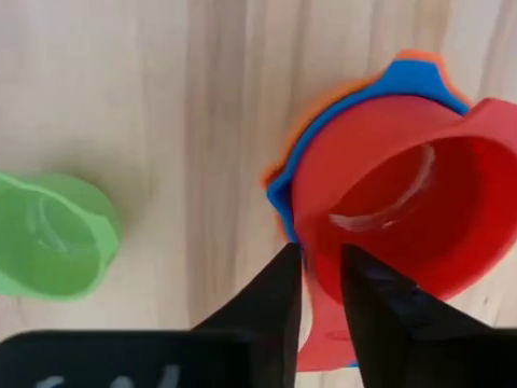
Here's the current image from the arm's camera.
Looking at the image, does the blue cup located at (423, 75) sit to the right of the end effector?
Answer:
yep
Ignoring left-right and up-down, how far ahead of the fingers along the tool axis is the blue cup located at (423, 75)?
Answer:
The forward offset of the blue cup located at (423, 75) from the gripper's fingertips along the tool axis is 21 millimeters.
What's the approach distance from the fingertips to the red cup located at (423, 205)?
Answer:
The along-axis distance from the fingertips to the red cup located at (423, 205) works out to 44 millimeters.
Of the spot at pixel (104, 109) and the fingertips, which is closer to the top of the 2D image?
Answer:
The spot at pixel (104, 109) is nearer the top of the 2D image than the fingertips.
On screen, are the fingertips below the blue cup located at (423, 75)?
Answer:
Yep.
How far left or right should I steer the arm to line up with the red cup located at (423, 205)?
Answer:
To line the gripper up with the red cup located at (423, 205), it needs to move 46 millimeters to the right.
